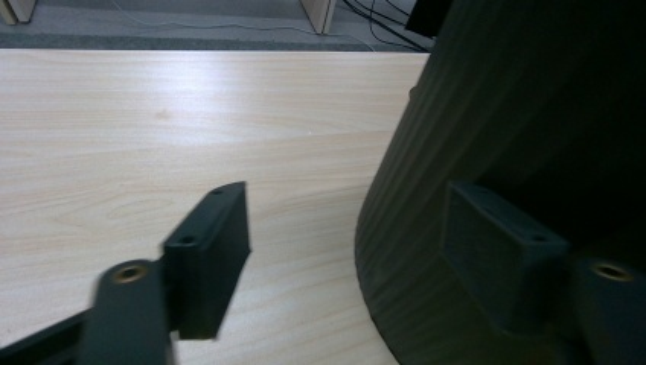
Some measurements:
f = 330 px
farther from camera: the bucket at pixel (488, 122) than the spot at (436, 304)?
No
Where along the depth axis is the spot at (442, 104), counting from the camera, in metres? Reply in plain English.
Its depth is about 0.106 meters.
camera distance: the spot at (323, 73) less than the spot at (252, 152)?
No
